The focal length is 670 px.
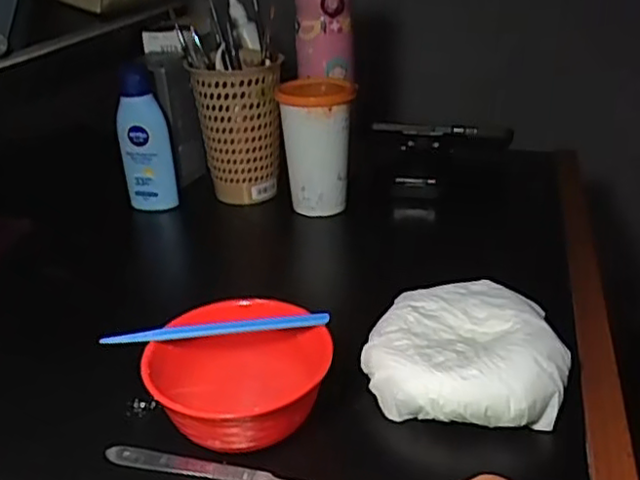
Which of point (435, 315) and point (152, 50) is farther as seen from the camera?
point (152, 50)

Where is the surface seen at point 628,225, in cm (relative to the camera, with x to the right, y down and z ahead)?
(50.8, -2.3, 109.9)

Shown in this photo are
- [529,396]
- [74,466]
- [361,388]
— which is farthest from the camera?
[74,466]

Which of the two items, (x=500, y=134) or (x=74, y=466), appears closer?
(x=74, y=466)

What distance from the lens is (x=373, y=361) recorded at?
0.426 m

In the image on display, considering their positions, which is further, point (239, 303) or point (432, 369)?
point (239, 303)

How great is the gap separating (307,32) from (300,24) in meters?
0.011

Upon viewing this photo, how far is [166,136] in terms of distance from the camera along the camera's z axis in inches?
26.53

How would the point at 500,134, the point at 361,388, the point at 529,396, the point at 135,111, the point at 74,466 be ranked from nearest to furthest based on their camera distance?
1. the point at 529,396
2. the point at 361,388
3. the point at 74,466
4. the point at 135,111
5. the point at 500,134

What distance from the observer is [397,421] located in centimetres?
40.9

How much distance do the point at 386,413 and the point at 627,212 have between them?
826 millimetres

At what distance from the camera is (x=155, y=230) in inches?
28.53

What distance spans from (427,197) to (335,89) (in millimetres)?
145

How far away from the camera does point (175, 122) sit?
727 mm

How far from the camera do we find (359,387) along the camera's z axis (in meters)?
0.438

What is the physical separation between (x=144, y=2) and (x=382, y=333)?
52.0 cm

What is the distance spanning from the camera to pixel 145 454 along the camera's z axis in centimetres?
39.3

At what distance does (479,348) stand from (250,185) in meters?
0.357

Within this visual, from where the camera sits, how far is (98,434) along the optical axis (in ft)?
1.745

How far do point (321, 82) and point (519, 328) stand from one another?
34.4 centimetres

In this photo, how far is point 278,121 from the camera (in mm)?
681

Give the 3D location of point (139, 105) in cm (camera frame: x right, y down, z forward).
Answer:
(-17.7, -13.1, 65.2)

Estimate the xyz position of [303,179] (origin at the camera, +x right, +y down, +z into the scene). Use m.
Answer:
(-0.016, -0.060, 0.660)
